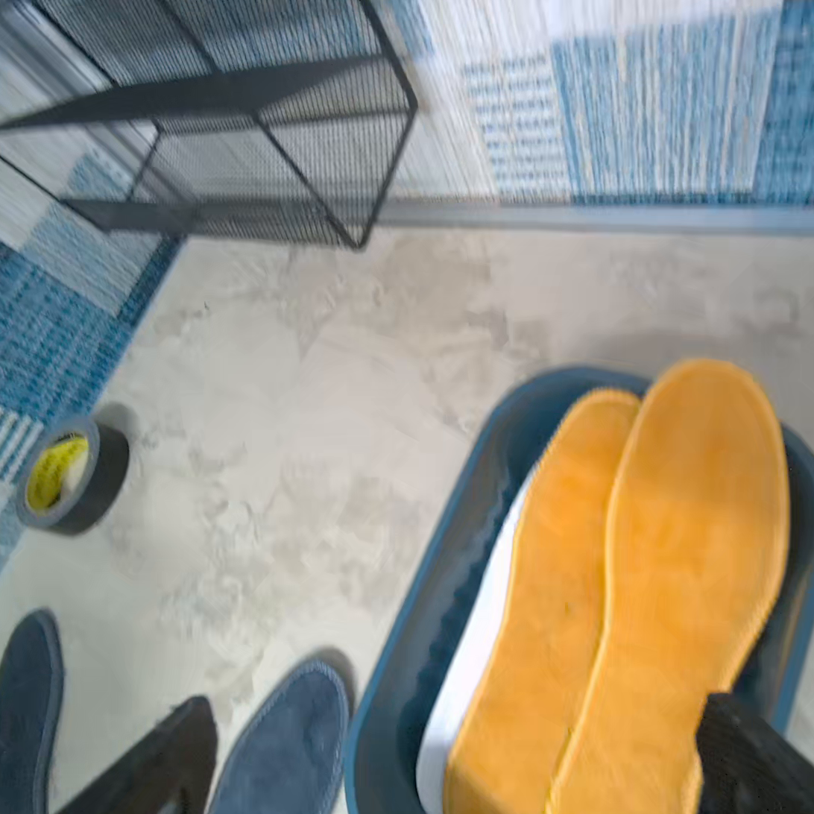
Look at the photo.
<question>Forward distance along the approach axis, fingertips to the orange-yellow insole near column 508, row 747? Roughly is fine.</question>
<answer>Around 10 centimeters</answer>
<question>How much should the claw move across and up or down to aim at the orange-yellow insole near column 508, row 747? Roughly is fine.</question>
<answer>2 centimeters right, then 16 centimeters down</answer>
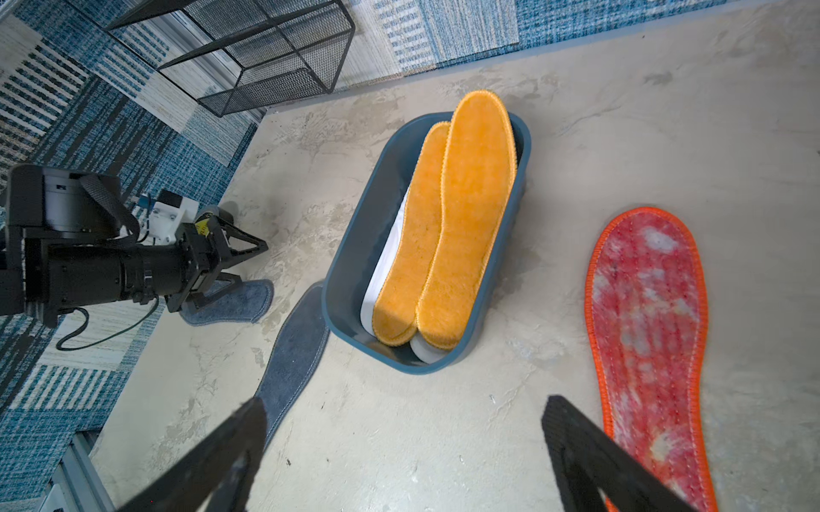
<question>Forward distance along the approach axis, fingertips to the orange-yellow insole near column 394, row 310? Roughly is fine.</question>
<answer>Around 18 centimeters</answer>
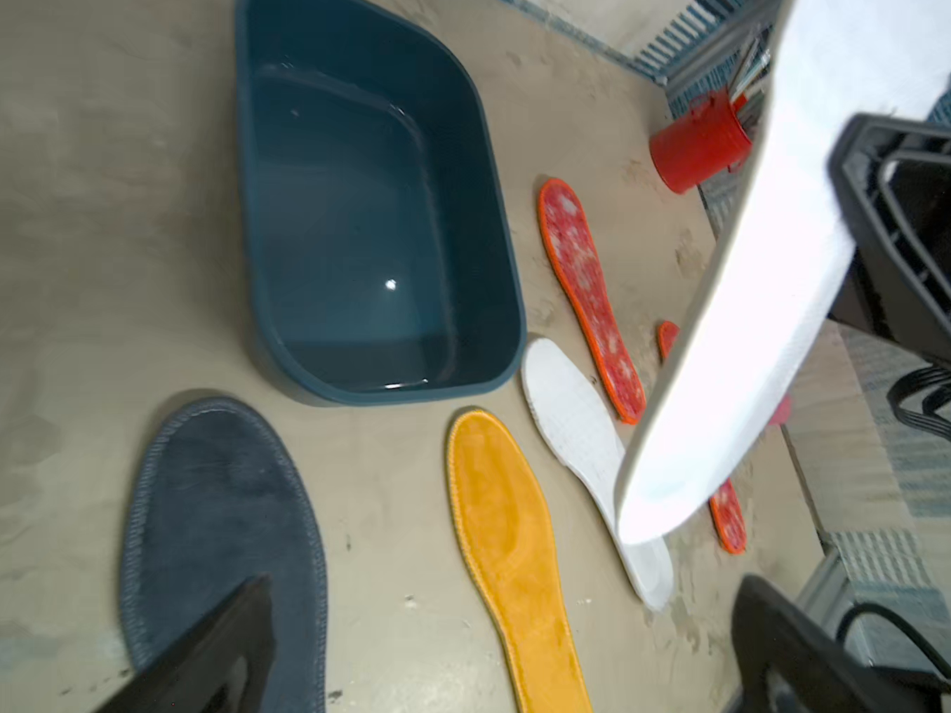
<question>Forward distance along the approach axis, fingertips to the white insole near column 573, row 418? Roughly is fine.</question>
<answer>Around 27 centimeters</answer>
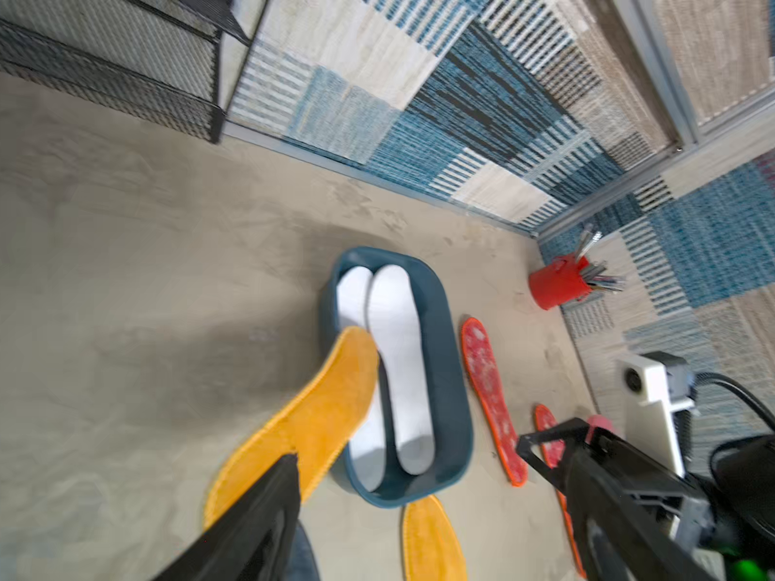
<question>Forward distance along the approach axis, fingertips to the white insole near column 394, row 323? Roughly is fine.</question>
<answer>Around 27 centimeters</answer>
